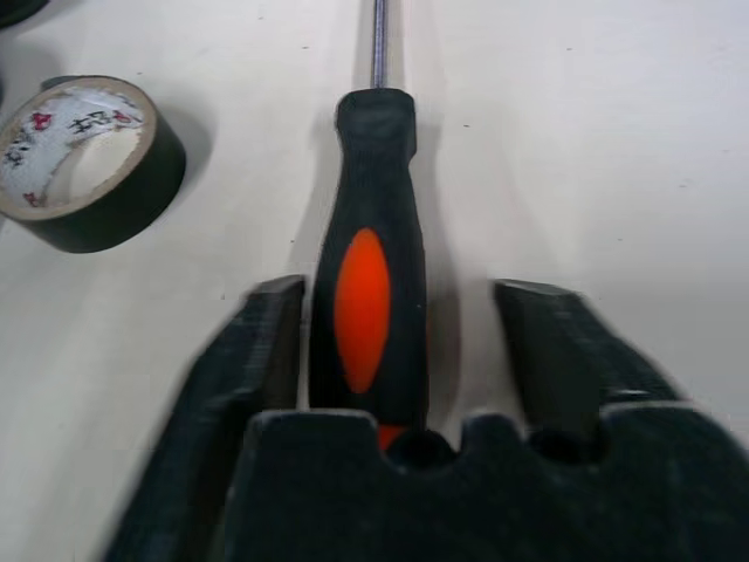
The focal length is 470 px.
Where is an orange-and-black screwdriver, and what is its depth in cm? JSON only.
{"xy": [368, 334], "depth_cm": 8.7}
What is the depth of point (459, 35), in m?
0.14
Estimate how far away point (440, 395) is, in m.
0.10
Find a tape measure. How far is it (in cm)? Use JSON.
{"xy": [82, 216], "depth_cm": 11.0}
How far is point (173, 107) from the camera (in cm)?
14.1
